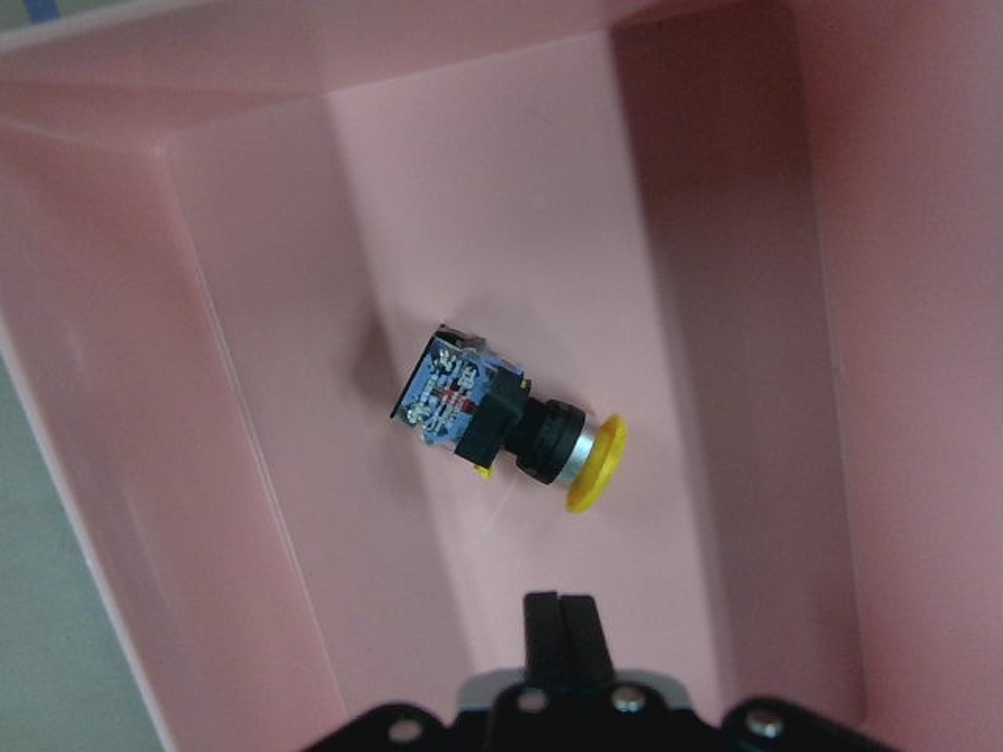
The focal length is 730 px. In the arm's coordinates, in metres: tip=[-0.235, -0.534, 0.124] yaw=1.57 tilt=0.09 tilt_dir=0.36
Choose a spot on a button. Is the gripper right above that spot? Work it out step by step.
Button: at (510, 425)
Spot straight below the gripper: (527, 469)
Gap right in the image ≈ -0.007 m
Gap up in the image ≈ 0.026 m
Image right, in the arm's axes = (cos(yaw), sin(yaw)) = (cos(1.57), sin(1.57)) = (0.001, 1.000)
Image up, in the arm's axes = (-sin(yaw), cos(yaw)) = (-1.000, 0.001)
Move = gap right · image right + gap up · image up = -0.007 · (0.001, 1.000) + 0.026 · (-1.000, 0.001) = (-0.026, -0.007) m
New position = tip + move = (-0.235, -0.534) + (-0.026, -0.007) = (-0.261, -0.541) m
Distance to move = √((-0.026)² + (-0.007)²) = 0.027 m
Lined up (within 0.02 m)? 0.027 ≥ 0.02, so no
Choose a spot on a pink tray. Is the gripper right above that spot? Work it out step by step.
Pink tray: at (237, 314)
Spot straight below the gripper: (527, 469)
Gap right in the image ≈ -0.104 m
Gap up in the image ≈ 0.063 m
Image right, in the arm's axes = (cos(yaw), sin(yaw)) = (cos(1.57), sin(1.57)) = (0.001, 1.000)
Image up, in the arm's axes = (-sin(yaw), cos(yaw)) = (-1.000, 0.001)
Move = gap right · image right + gap up · image up = -0.104 · (0.001, 1.000) + 0.063 · (-1.000, 0.001) = (-0.063, -0.104) m
New position = tip + move = (-0.235, -0.534) + (-0.063, -0.104) = (-0.298, -0.638) m
Distance to move = √((-0.063)² + (-0.104)²) = 0.122 m
Lined up (within 0.02 m)? 0.122 ≥ 0.02, so no
